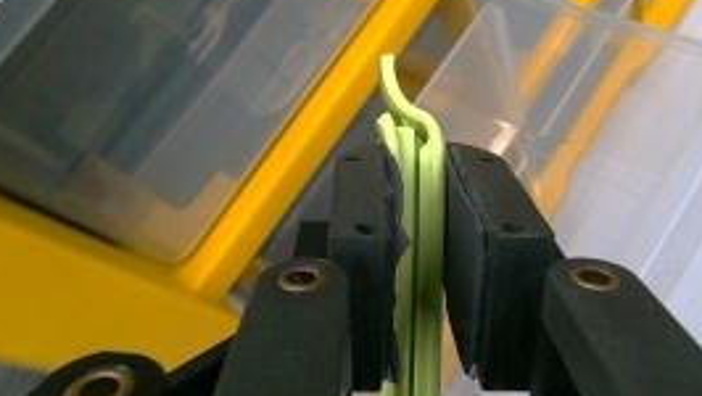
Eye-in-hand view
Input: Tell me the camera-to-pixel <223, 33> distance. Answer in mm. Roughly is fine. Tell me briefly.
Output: Roughly 128mm from the viewpoint.
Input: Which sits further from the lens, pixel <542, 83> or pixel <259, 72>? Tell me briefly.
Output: Pixel <542, 83> lies farther out.
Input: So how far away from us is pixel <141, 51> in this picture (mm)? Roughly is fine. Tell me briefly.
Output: Looks like 115mm.
